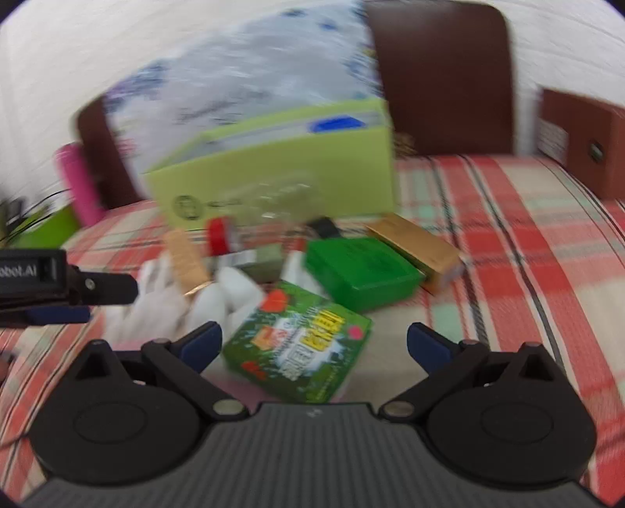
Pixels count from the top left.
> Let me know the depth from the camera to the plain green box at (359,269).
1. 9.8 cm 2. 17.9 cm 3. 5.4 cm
2
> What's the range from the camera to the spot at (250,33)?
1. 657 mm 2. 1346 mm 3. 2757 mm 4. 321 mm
4
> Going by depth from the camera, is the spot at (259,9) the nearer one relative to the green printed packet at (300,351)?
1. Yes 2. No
2
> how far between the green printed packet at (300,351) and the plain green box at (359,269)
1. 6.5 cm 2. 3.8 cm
1
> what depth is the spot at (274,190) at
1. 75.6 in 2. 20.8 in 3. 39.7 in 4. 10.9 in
4
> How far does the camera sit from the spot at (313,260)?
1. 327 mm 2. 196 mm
2
